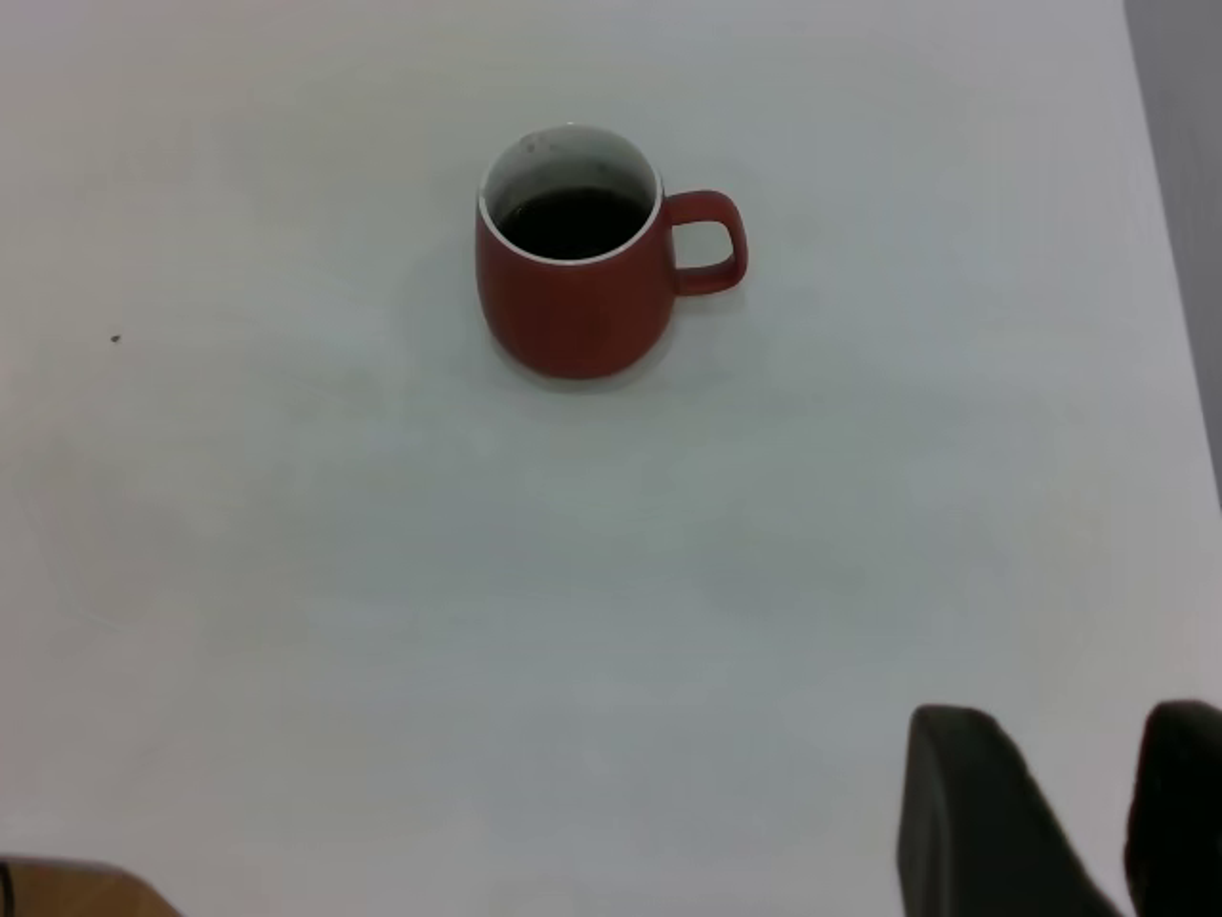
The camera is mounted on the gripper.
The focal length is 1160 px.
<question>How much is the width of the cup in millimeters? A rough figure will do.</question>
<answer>To fit around the cup, the fingers should spread 106mm.</answer>
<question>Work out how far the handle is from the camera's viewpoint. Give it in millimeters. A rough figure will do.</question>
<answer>Relative to the camera, the handle sits at a depth of 525mm.</answer>
